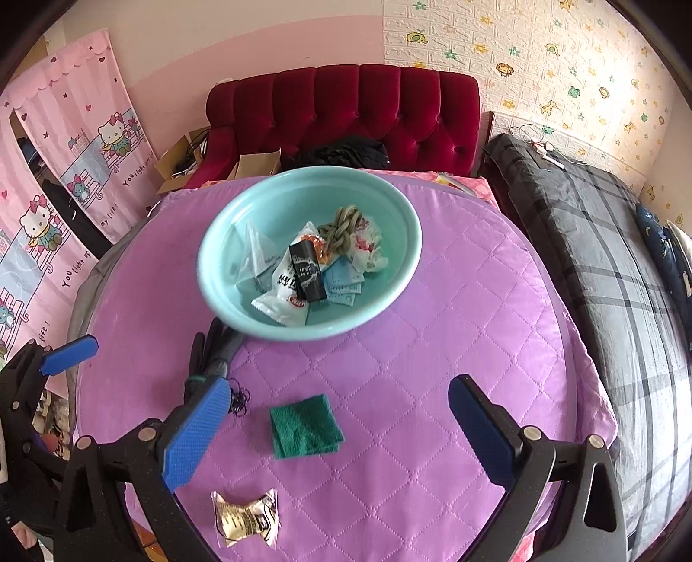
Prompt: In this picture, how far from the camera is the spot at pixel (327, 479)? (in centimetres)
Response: In this image, the depth of the spot at pixel (327, 479) is roughly 24.0 cm.

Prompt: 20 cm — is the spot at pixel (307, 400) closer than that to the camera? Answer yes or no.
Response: No

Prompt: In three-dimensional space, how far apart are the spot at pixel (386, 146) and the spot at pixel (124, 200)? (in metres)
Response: The straight-line distance between the spot at pixel (386, 146) and the spot at pixel (124, 200) is 1.374 m.

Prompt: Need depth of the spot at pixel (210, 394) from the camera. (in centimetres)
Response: In camera coordinates, the spot at pixel (210, 394) has a depth of 9.1 cm.

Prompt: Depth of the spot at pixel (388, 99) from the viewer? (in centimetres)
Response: The camera is separated from the spot at pixel (388, 99) by 84.8 cm.

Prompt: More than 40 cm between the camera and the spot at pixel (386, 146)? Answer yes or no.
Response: Yes

